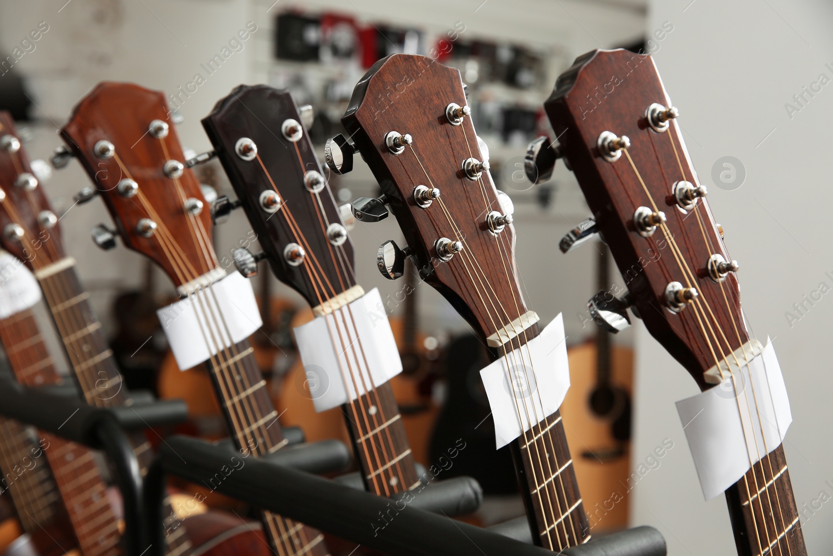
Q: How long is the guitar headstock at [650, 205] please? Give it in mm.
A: 187 millimetres
